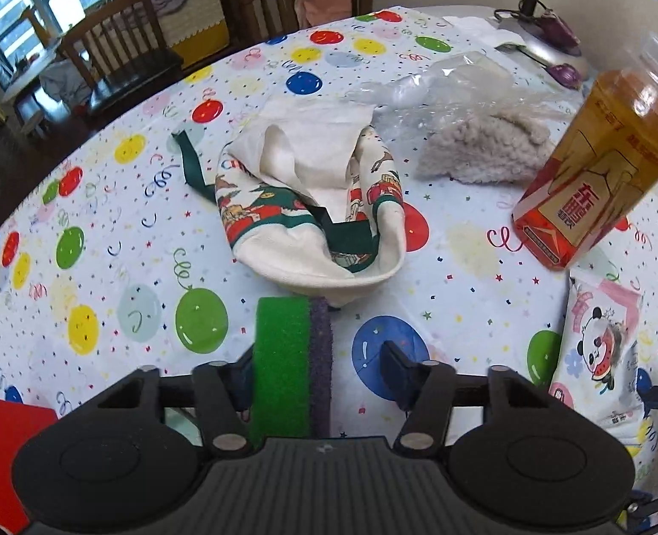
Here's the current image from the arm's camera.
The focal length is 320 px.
Between the spot at (x=462, y=68) and the amber drink bottle at (x=582, y=192), the lens is nearest to the amber drink bottle at (x=582, y=192).
From the viewpoint of this photo, the green-and-purple sponge at (x=290, y=363) is 4.8 inches away.
When the spot at (x=370, y=156) and the spot at (x=420, y=218) are compared by distance to the camera, the closer is the spot at (x=370, y=156).
The estimated depth of the spot at (x=350, y=139) from the camera is 7.8 inches.
Seen from the camera, the spot at (x=479, y=243) lies further off than the spot at (x=592, y=310) by about 2.2 inches.
